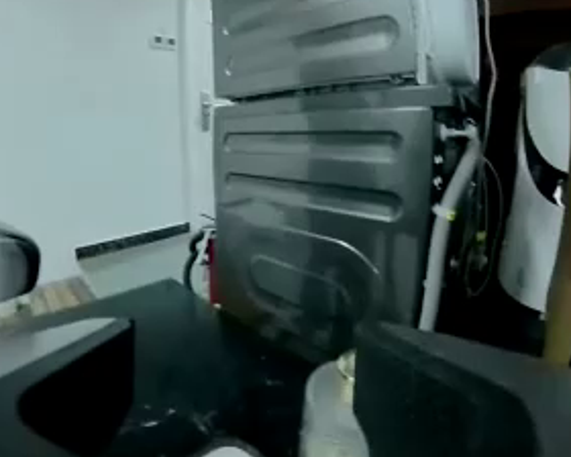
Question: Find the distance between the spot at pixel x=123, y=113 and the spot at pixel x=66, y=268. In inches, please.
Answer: 44.2 in

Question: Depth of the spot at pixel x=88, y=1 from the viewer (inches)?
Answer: 54.5 in

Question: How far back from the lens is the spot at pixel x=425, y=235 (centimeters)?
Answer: 47.5 cm

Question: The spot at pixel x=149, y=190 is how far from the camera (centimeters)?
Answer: 210.1 cm

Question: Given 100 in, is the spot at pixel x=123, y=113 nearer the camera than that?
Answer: yes

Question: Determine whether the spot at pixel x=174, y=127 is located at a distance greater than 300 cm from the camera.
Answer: no

